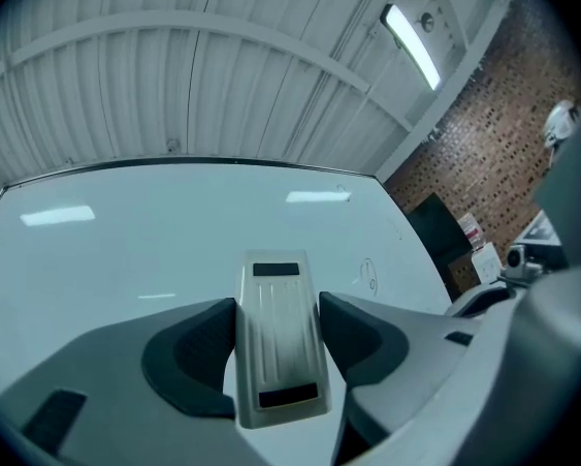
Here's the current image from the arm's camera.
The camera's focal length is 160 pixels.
How much distance separates the camera from the eraser @ (279,340)?
Answer: roughly 0.076 m
Which object has the greater depth, pixel (203,284) or pixel (240,355)?
Answer: pixel (203,284)
Compare the depth of pixel (352,186) and pixel (311,145); which is closer to the camera?
Answer: pixel (352,186)
Find the real distance, not the image one, between pixel (203,284) and the eraser @ (279,340).
Answer: roughly 0.124 m
What is the distance between the camera and pixel (250,112)?
Answer: roughly 1.125 m
